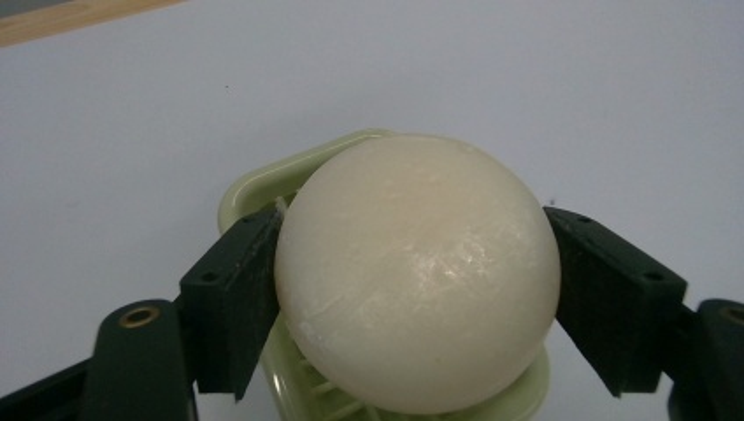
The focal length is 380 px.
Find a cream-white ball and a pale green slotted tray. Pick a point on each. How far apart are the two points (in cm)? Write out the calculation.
Cream-white ball: at (420, 265), depth ≈ 7.4 cm
Pale green slotted tray: at (311, 400), depth ≈ 12.3 cm
Offset in the image plane ≈ 5.9 cm
Depth offset = 12.3 - 7.4 = 4.9 cm
Distance = √(offset in the image plane² + depth offset²) = √(5.9² + 4.9²) = 7.7 cm
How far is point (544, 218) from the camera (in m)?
0.086
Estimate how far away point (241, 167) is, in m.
0.194
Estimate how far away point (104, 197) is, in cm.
18.7
